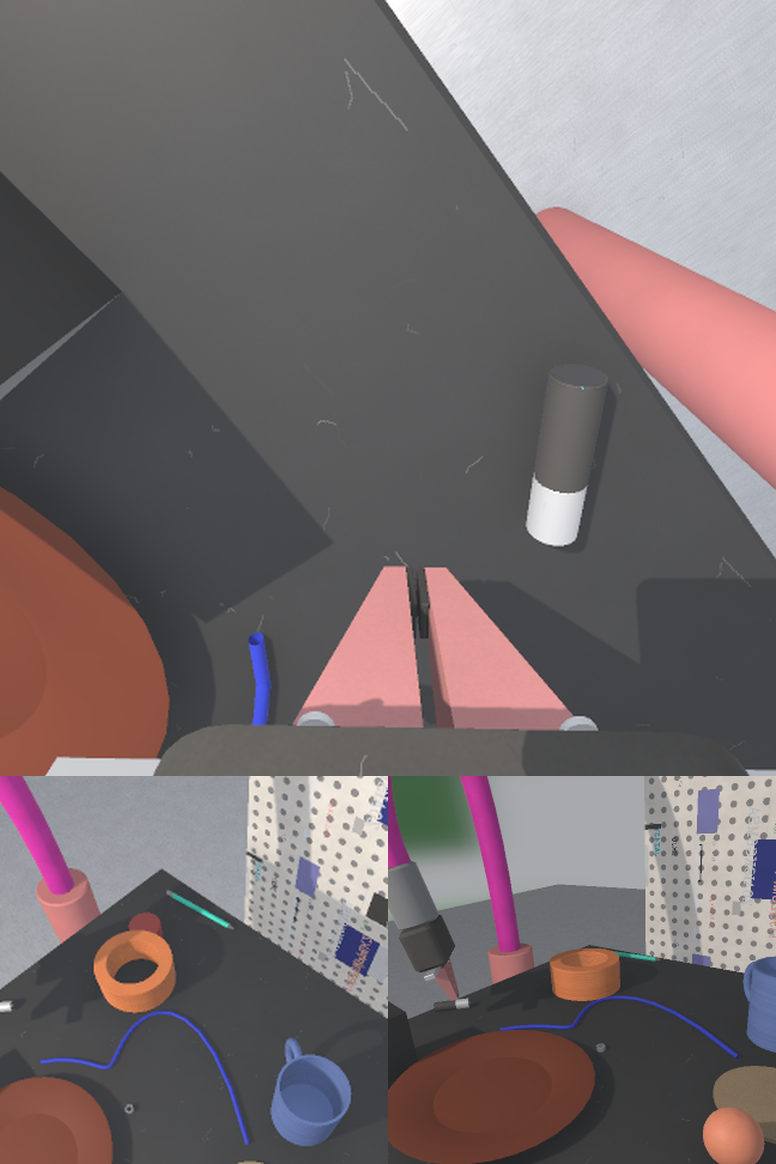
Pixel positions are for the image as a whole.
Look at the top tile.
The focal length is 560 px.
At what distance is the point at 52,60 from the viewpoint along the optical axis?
112mm

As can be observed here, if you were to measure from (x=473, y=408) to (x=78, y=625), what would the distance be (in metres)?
0.136

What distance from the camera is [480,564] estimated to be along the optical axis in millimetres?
178

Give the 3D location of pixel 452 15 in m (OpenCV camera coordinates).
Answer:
(0.079, -0.455, 0.686)

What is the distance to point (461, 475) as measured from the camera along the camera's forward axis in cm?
16.3

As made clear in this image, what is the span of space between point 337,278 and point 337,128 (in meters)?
0.033

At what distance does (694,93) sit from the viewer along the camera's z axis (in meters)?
0.738

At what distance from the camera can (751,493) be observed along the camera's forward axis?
1.041 meters

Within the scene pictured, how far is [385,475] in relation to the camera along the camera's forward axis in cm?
16.1

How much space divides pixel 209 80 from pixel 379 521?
0.122m

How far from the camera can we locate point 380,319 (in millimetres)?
140

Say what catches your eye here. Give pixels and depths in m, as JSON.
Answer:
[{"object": "battery", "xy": [564, 451], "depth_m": 0.144}]

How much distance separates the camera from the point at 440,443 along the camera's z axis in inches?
6.19

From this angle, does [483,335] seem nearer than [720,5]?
Yes

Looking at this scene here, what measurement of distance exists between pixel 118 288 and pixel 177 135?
0.039 meters

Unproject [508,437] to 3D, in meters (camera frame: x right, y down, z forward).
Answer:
(0.034, 0.014, 0.157)
